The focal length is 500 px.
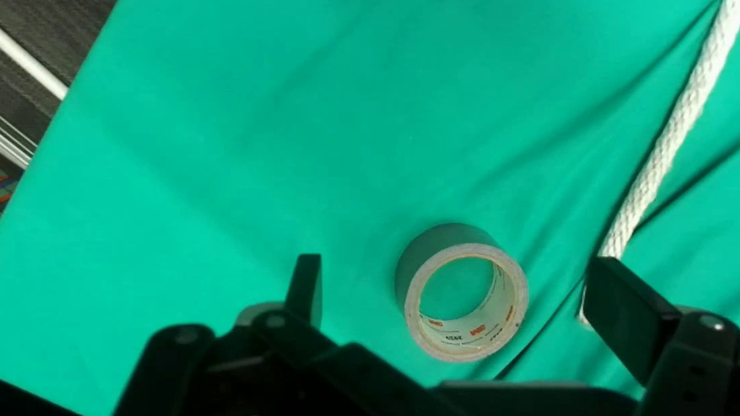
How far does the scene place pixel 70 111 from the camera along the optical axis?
35.4 centimetres

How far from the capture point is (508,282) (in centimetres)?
38.3

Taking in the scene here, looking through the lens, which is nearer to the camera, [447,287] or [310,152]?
[310,152]

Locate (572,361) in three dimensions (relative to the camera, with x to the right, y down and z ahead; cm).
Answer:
(18.3, 13.9, 45.1)

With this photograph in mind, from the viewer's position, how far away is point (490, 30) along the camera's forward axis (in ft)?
1.205

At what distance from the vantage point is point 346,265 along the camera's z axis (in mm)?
412

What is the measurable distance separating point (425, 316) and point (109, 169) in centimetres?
28.0

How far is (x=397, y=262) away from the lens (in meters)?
0.414

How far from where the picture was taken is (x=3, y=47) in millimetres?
1096

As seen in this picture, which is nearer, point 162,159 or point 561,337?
point 162,159

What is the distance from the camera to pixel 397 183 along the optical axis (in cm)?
39.4

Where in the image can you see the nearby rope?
(689, 102)

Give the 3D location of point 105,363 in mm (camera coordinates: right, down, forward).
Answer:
(-225, 132, 419)

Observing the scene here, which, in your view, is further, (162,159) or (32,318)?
(32,318)

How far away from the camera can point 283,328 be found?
0.349ft

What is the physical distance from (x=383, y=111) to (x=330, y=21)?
0.075 metres

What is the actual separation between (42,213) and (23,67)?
0.964m
